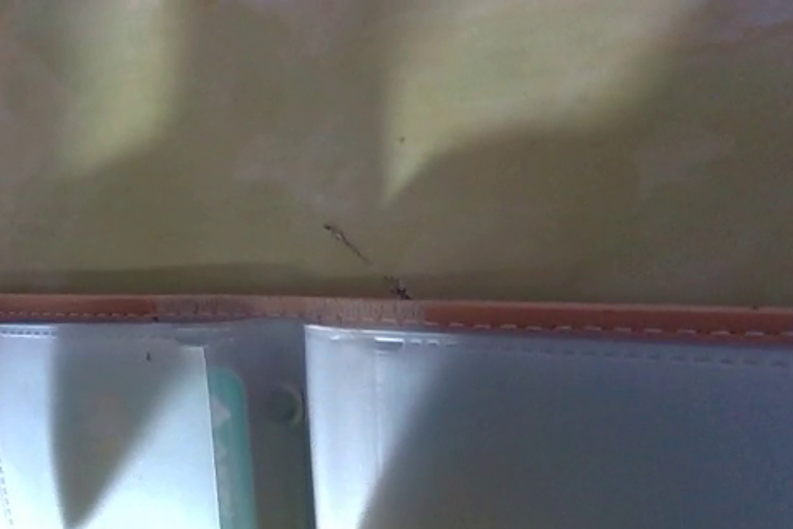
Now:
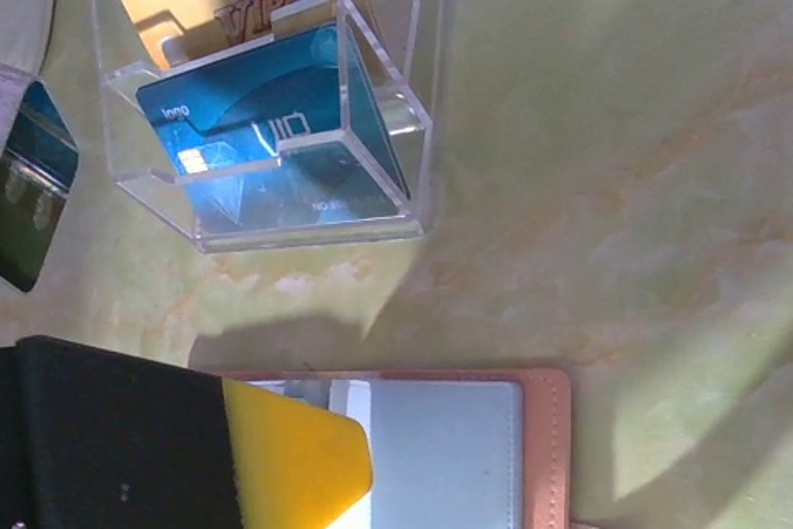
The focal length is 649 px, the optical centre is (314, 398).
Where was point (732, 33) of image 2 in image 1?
out of view
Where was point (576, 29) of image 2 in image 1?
out of view
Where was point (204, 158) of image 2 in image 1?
out of view
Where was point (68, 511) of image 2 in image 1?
moved
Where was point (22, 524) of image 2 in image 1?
moved
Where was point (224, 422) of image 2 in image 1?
moved
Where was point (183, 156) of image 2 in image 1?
out of view
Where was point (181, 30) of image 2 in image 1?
out of view
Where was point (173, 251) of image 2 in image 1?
out of view
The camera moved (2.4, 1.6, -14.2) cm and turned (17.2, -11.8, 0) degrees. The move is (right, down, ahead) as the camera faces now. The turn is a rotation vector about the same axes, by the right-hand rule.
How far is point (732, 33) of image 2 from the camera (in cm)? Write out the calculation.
In image 1: out of view, so can't triangulate
Depth by eye ≈ 15.0 cm
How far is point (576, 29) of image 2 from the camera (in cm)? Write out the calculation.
In image 1: out of view, so can't triangulate
Depth by eye ≈ 17.1 cm
